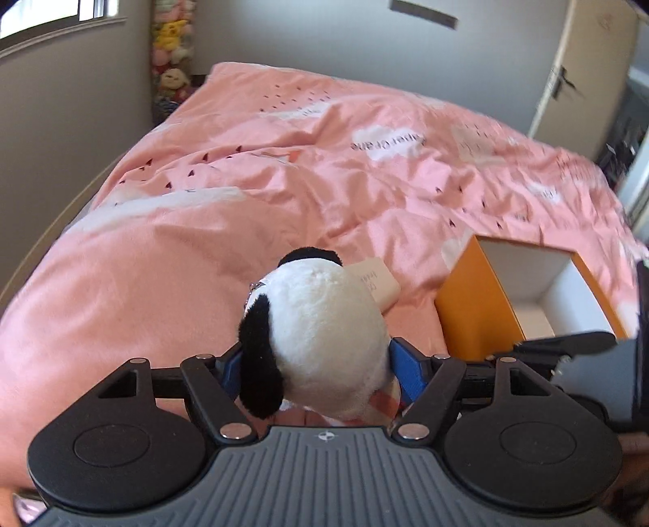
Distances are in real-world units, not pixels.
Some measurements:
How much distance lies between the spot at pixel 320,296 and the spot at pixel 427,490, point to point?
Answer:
100 millimetres
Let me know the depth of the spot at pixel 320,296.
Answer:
137 millimetres
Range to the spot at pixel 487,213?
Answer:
553 millimetres
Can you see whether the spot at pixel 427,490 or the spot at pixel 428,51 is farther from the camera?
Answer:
the spot at pixel 428,51
